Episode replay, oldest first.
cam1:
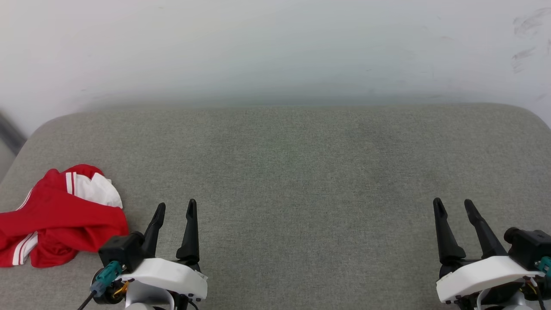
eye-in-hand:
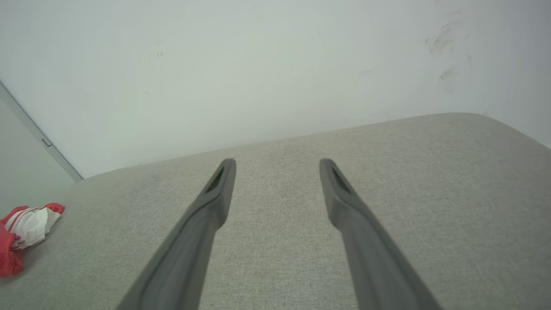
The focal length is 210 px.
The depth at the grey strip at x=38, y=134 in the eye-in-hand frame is eighty centimetres.
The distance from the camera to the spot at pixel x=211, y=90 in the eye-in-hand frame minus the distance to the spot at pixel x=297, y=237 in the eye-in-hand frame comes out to thirty-nine centimetres.
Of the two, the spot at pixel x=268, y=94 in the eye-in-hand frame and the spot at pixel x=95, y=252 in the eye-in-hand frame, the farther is the spot at pixel x=268, y=94 in the eye-in-hand frame.
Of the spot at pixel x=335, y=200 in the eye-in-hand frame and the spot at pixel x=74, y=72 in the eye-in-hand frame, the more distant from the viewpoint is the spot at pixel x=74, y=72 in the eye-in-hand frame.
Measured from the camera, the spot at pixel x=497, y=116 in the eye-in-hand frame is fifty-eight centimetres away.
